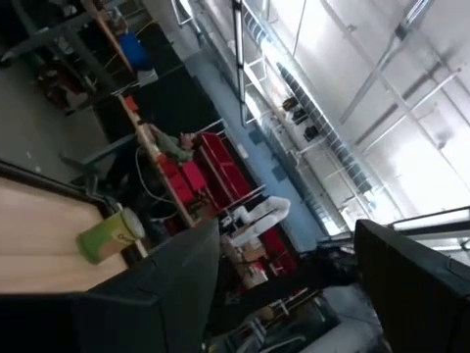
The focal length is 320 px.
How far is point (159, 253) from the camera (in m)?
0.076
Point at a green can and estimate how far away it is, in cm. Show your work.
Location: (111, 235)
Edges: (102, 222), (119, 252)
Span in the image = sqrt((119 - 102)**2 + (252 - 222)**2) = 34 px
Real span ~ 6.4 cm
Depth = focal length * real span / span in the image = 320 * 6.4 / 34 = 60.2 cm
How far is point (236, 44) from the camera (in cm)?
463.9
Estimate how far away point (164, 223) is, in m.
3.444
